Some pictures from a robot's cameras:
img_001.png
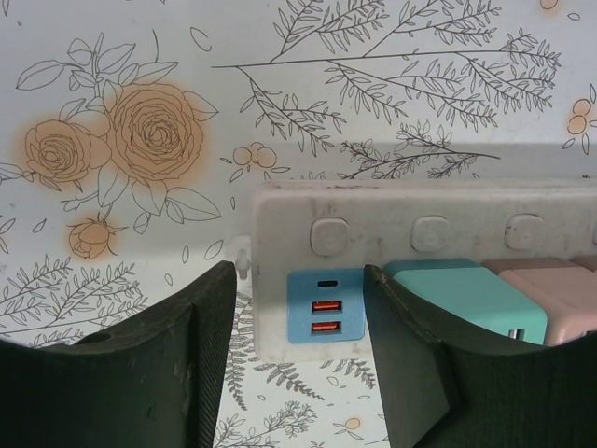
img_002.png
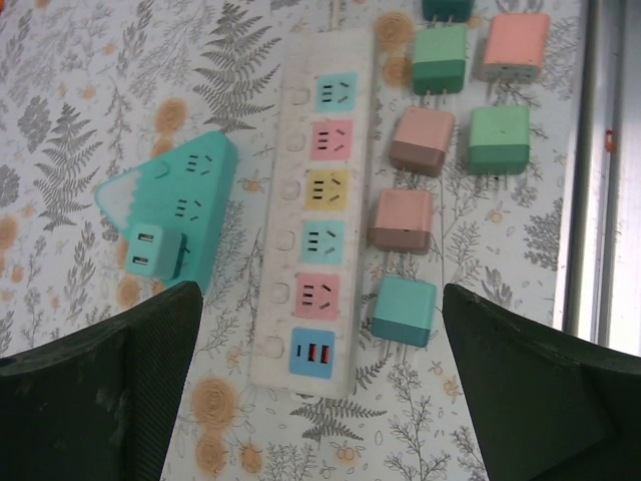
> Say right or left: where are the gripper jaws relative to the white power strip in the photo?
right
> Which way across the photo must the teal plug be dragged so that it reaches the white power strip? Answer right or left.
left
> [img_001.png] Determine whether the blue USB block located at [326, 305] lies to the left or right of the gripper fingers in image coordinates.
right
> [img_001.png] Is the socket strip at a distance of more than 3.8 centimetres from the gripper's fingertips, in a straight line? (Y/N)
N
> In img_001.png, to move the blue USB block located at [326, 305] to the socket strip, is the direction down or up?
up
